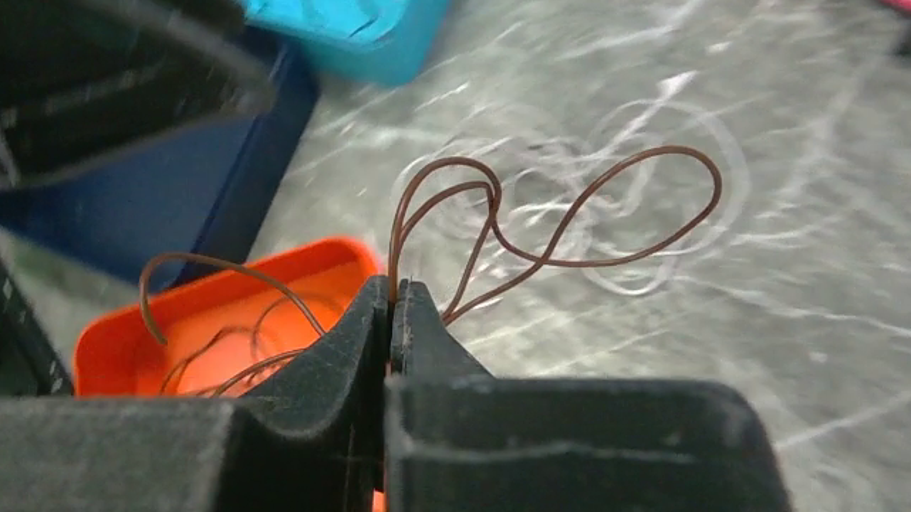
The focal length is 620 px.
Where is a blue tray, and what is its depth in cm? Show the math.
Position in the image: (179, 196)
Edge pixels: (53, 250), (312, 110)
Apparent size = √((312 − 53)² + (250 − 110)²) = 294 px
Physical size ≈ 21.0 cm
Depth = focal length × physical size ÷ apparent size = 620 × 21.0 ÷ 294 = 44.3 cm
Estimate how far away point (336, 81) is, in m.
0.438
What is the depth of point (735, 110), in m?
0.378
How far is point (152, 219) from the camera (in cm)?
43.3
